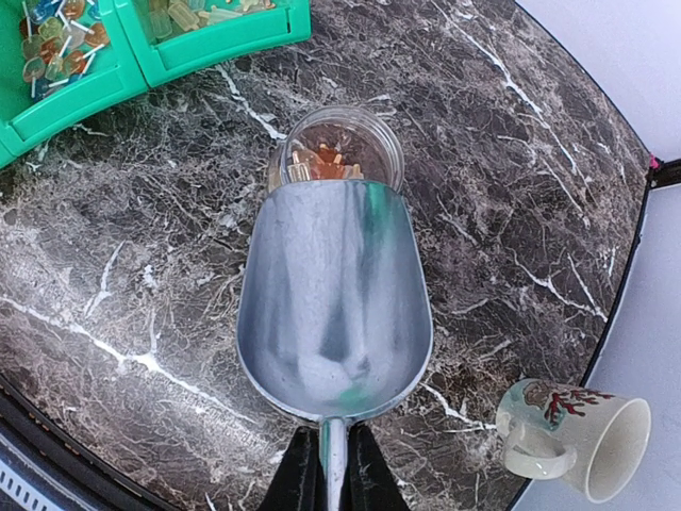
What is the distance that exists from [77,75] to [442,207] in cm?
33.7

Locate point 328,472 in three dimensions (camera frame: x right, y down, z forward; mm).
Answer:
(-1, 49, 73)

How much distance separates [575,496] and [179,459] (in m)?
0.453

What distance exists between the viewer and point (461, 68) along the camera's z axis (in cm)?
34.0

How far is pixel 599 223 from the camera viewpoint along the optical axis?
37.0cm

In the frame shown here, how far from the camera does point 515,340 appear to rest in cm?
33.3

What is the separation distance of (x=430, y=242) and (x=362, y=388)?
0.245m

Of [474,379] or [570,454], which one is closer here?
[570,454]

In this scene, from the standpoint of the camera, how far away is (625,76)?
370 millimetres

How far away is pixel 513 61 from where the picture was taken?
358 millimetres

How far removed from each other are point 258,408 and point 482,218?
10.55 inches

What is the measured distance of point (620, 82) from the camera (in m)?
0.384

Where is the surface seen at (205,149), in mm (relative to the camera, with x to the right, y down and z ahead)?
(-104, -89, 284)

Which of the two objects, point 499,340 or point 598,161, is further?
point 598,161

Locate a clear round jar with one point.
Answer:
[388,144]

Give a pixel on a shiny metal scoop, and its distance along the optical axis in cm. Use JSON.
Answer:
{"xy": [335, 309], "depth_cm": 9.9}

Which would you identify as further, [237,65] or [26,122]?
[237,65]

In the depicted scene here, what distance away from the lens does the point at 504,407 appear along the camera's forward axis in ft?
1.035

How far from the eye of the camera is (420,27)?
0.334 metres
